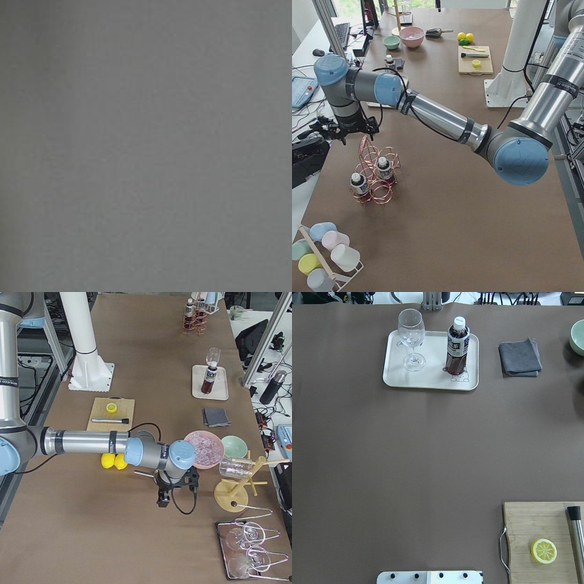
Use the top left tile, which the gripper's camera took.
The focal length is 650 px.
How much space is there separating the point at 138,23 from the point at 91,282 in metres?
0.125

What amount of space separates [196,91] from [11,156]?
0.090 meters

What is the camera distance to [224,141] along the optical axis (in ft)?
0.990

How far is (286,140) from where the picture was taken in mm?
303

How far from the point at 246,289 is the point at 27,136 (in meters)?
0.128

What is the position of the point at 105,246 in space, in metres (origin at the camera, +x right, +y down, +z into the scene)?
(-0.019, 0.048, 0.309)

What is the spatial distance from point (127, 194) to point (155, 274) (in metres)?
0.041

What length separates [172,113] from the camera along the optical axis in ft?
0.977

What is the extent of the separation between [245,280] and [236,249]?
0.052 ft

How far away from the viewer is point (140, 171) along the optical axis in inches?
11.90

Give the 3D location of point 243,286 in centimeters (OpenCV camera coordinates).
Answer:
(4.6, 6.7, 31.7)

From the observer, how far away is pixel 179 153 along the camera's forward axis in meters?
0.302

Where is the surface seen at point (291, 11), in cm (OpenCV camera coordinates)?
(6.5, -6.0, 29.1)

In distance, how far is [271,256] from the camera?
1.031 ft

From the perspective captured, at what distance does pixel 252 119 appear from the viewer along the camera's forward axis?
0.300m

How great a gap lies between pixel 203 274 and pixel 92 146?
0.081 meters

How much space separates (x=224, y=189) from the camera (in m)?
0.306

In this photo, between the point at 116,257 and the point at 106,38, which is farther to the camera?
the point at 116,257

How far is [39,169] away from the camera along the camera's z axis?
30.0 centimetres
